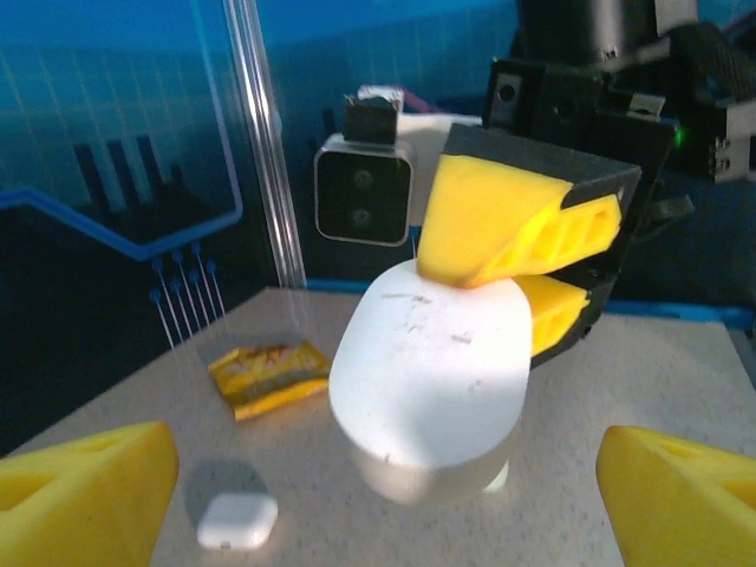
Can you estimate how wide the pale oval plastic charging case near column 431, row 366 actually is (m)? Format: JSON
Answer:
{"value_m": 0.038}
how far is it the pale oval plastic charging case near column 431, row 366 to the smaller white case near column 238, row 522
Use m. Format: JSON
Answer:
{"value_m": 0.324}
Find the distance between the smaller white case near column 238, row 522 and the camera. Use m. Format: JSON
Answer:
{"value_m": 0.344}
